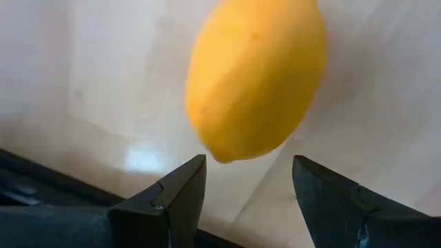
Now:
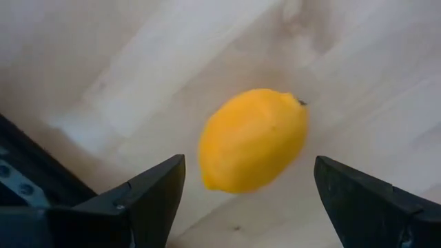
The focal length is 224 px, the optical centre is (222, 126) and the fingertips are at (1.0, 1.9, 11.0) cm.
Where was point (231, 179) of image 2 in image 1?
[233, 139]
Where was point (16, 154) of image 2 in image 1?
[45, 190]
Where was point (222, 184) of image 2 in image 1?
[226, 150]
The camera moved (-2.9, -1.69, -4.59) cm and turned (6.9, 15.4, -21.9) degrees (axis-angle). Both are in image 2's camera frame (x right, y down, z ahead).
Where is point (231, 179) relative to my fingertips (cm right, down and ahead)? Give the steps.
In image 1: (233, 139)
Lens distortion: small
Without the rotation = (233, 139) rotated by (-6.9, -15.4, 21.9) degrees = (162, 158)
Parallax in x = 162 - 231 = -69 px
Pixels from centre = 162 - 222 = -60 px
Depth = (focal length · move right - pixels from centre · move ahead) / parallax = (224 · (-2.9) - (-60) · (-4.59)) / (-69) = (-649.6 - 275.4) / (-69) = -925 / (-69) = 13.4 cm
Right of the camera = (x - centre x) · depth / focal length = (231 - 222) · 13.4 / 224 = 0.5 cm
Down from the camera = (y - centre y) · depth / focal length = (179 - 126) · 13.4 / 224 = 3.2 cm
From the fingertips = (right, down, depth) - fingertips = (0.5, 3.2, 13.4) - (1.0, 1.9, 11.0) = (-0.5, 1.3, 2.4) cm
If I closed now, would that point be between the fingertips? no
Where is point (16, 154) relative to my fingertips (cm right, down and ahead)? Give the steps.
In image 1: (45, 190)
Lens distortion: small
Without the rotation = (45, 190) rotated by (-6.9, -15.4, 21.9) degrees = (-115, 134)
Parallax in x = -115 - 16 = -131 px
Pixels from centre = -115 - 222 = -337 px
Depth = (focal length · move right - pixels from centre · move ahead) / parallax = (224 · (-2.9) - (-337) · (-4.59)) / (-131) = (-649.6 - 1546.83) / (-131) = -2196.43 / (-131) = 16.8 cm
Right of the camera ≈ -15.6 cm
Down from the camera ≈ 2.2 cm
From the fingertips = (right, down, depth) - fingertips = (-15.6, 2.2, 16.8) - (1.0, 1.9, 11.0) = (-16.6, 0.3, 5.8) cm
If I closed now, would that point be between the fingertips? no
